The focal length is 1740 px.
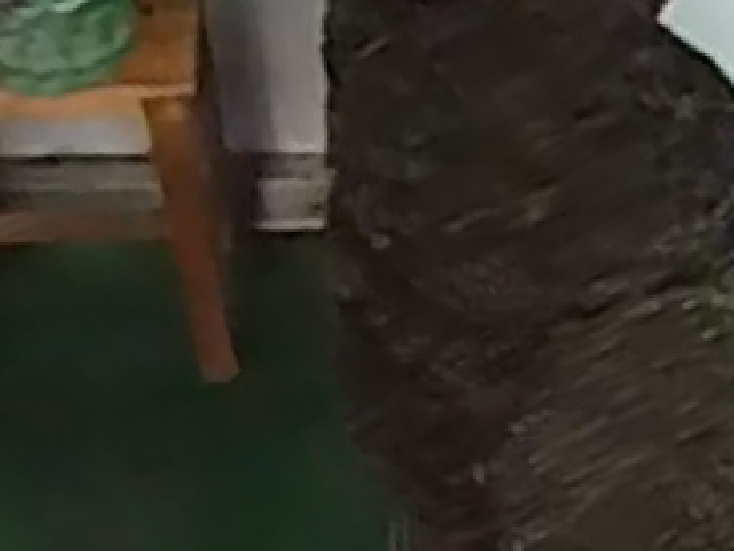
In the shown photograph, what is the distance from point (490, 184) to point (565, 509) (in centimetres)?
17.3

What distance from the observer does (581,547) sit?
701mm

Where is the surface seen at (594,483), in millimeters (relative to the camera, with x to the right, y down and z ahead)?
(95, 87, 721)

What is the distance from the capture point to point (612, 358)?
0.768 metres

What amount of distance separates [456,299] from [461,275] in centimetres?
1.2

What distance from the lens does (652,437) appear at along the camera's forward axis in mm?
736

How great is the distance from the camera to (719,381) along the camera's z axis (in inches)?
29.78

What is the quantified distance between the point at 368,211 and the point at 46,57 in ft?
2.599

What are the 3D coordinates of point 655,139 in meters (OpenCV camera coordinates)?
(0.145, -0.068, 0.863)

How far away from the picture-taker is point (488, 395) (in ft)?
2.681

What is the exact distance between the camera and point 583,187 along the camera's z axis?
32.93 inches

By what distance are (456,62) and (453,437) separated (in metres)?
0.190

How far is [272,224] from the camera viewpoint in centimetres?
206.0

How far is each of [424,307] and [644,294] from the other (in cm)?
10.9

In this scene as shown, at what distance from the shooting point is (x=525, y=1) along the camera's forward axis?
935 mm

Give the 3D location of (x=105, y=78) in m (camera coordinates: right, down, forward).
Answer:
(-0.230, -0.174, 1.570)

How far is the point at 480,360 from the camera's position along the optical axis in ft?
2.707

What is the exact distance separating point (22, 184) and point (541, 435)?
136.2 cm
